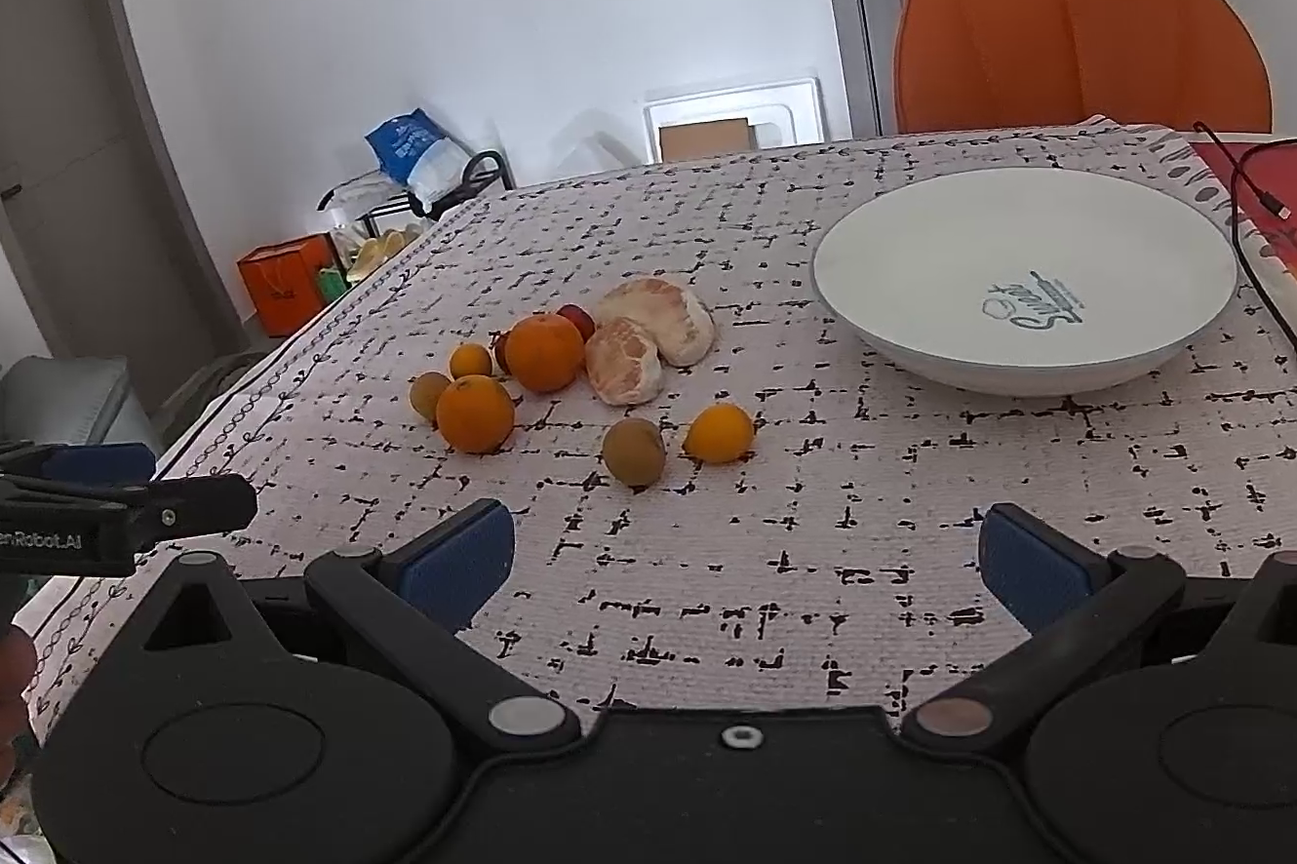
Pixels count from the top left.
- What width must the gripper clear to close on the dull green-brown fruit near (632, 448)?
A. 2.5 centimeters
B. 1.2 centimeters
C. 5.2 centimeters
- A
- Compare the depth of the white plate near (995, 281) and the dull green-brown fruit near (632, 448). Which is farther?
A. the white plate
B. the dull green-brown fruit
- A
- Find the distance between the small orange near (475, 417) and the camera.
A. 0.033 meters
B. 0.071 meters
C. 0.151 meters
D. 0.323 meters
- D
